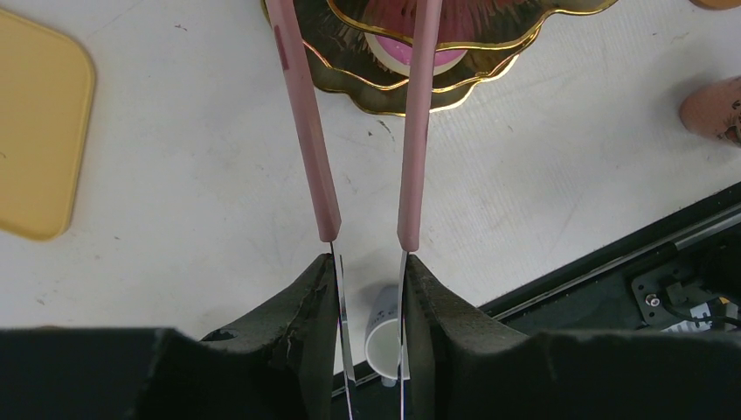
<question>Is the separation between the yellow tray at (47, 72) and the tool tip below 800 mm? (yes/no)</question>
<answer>yes</answer>
